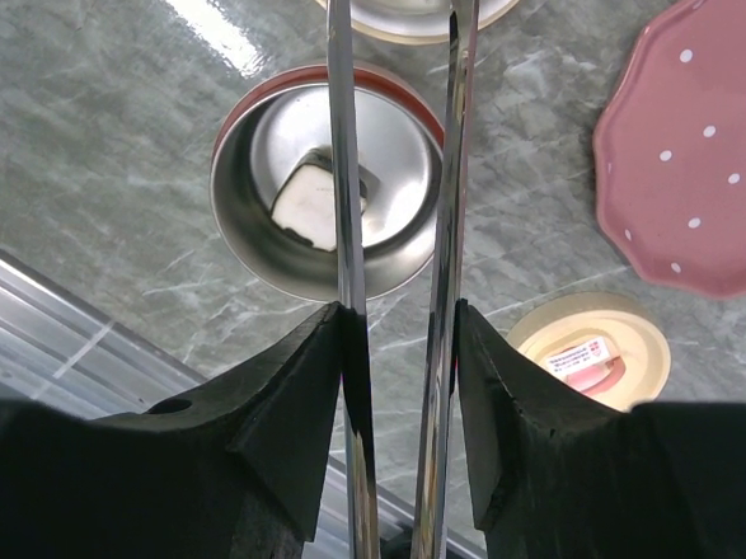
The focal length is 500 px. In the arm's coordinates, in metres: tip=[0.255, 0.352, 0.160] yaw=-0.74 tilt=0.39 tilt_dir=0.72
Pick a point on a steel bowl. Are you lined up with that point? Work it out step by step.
Steel bowl: pixel (242, 222)
Going straight down, the gripper lands at: (397, 163)
Offset right in the image ≈ -0.078 m
Offset up in the image ≈ -0.016 m
Image right, in the arm's axes = (cos(yaw), sin(yaw)) = (cos(-0.74), sin(-0.74)) = (0.738, -0.674)
Image up, in the arm's axes = (-sin(yaw), cos(yaw)) = (0.674, 0.738)
Move = offset right × image right + offset up × image up = -0.078 × (0.738, -0.674) + (-0.016) × (0.674, 0.738) = (-0.068, 0.041) m
Goal = tip + move = (0.255, 0.352) + (-0.068, 0.041) = (0.187, 0.393) m
Distance to move = √((-0.068)² + 0.041²) = 0.079 m
Lined up (within 0.02 m)? 0.079 ≥ 0.02, so no
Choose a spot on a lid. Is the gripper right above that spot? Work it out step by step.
Lid: pixel (591, 350)
Going straight down, the gripper lands at: (397, 163)
Offset right in the image ≈ 0.123 m
Offset up in the image ≈ -0.125 m
Image right, in the arm's axes = (cos(yaw), sin(yaw)) = (cos(-0.74), sin(-0.74)) = (0.738, -0.674)
Image up, in the arm's axes = (-sin(yaw), cos(yaw)) = (0.674, 0.738)
Move = offset right × image right + offset up × image up = 0.123 × (0.738, -0.674) + (-0.125) × (0.674, 0.738) = (0.007, -0.175) m
Goal = tip + move = (0.255, 0.352) + (0.007, -0.175) = (0.262, 0.177) m
Distance to move = √(0.007² + (-0.175)²) = 0.175 m
Lined up (within 0.02 m)? 0.175 ≥ 0.02, so no
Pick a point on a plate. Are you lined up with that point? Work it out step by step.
Plate: pixel (713, 165)
Going straight down, the gripper lands at: (397, 163)
Offset right in the image ≈ 0.177 m
Offset up in the image ≈ -0.002 m
Image right, in the arm's axes = (cos(yaw), sin(yaw)) = (cos(-0.74), sin(-0.74)) = (0.738, -0.674)
Image up, in the arm's axes = (-sin(yaw), cos(yaw)) = (0.674, 0.738)
Move = offset right × image right + offset up × image up = 0.177 × (0.738, -0.674) + (-0.002) × (0.674, 0.738) = (0.129, -0.121) m
Goal = tip + move = (0.255, 0.352) + (0.129, -0.121) = (0.384, 0.231) m
Distance to move = √(0.129² + (-0.121)²) = 0.177 m
Lined up (within 0.02 m)? 0.177 ≥ 0.02, so no
